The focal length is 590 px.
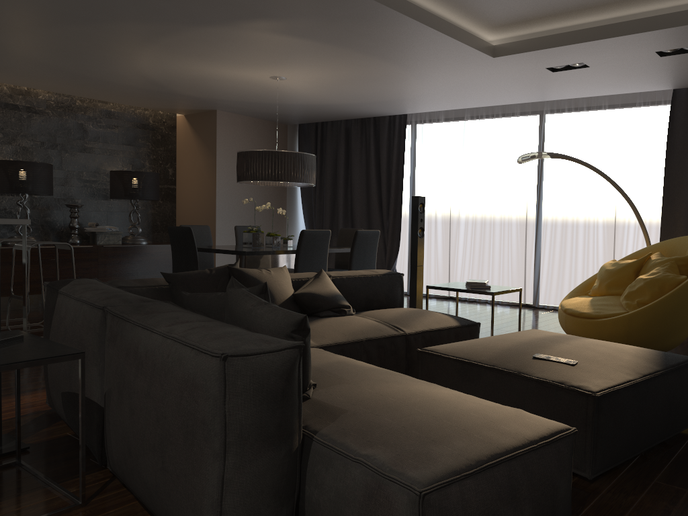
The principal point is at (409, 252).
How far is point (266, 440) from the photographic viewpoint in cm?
168

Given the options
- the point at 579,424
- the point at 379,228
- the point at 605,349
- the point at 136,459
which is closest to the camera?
the point at 136,459

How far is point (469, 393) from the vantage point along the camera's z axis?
2830mm

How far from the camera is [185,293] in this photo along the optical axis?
100 inches

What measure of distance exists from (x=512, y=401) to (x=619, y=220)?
4.86m

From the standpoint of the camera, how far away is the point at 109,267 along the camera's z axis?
716 centimetres

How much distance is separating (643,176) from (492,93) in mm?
1987

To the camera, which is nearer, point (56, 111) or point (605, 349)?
point (605, 349)

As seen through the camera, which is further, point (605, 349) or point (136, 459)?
point (605, 349)

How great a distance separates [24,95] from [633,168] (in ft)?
23.5

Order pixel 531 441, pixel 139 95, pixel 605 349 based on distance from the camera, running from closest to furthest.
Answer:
pixel 531 441, pixel 605 349, pixel 139 95

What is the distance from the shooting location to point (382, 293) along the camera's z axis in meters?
4.40

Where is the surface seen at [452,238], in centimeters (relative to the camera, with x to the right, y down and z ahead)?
(60, -19, 811)

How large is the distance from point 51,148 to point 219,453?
704 centimetres

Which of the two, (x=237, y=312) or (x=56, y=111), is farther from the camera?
(x=56, y=111)

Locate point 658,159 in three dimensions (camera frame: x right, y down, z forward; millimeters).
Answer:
(2827, -1047, 6688)

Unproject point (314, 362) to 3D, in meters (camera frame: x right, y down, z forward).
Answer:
(-0.42, 0.48, 2.59)

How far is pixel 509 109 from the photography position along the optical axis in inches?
300

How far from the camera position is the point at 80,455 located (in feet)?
6.91

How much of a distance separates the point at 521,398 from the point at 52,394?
225cm

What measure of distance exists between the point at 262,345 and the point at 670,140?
5.77 m

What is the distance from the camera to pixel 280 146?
8.96m

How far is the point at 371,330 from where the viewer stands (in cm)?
347
